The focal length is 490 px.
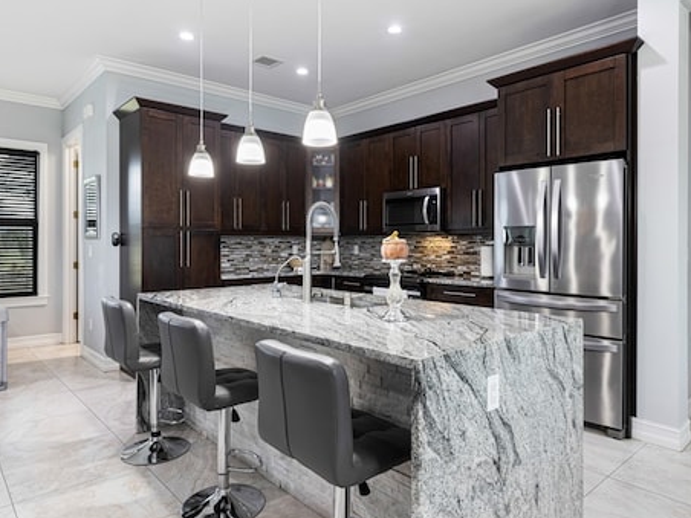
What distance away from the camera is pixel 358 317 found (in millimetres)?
2214

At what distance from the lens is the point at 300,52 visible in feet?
14.7

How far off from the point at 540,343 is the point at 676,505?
1287 millimetres

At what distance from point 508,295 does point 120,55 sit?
161 inches

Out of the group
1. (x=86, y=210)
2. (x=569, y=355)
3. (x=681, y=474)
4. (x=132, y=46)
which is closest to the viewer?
(x=569, y=355)

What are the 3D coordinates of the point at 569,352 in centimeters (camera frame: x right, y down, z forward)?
(94, 39, 205)

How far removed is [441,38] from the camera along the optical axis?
4160 millimetres

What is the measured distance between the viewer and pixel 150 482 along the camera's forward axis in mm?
2672

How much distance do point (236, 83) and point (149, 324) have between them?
3.09 m

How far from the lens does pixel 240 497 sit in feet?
8.13

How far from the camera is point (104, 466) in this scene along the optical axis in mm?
2863

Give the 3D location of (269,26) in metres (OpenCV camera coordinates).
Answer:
(-0.61, -1.89, 3.95)

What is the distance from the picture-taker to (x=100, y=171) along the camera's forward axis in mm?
4870

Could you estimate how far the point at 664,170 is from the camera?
2.97 meters

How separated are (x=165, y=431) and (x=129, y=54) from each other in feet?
11.1

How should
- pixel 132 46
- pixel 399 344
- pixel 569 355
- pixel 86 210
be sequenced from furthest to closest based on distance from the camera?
pixel 86 210 → pixel 132 46 → pixel 569 355 → pixel 399 344

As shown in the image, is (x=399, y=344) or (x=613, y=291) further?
(x=613, y=291)

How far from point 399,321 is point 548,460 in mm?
789

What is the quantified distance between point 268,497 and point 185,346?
0.94 meters

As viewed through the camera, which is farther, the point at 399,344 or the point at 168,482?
the point at 168,482

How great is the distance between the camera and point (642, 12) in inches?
120

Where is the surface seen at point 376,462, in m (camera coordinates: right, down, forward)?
(0.10, 0.64, 1.57)
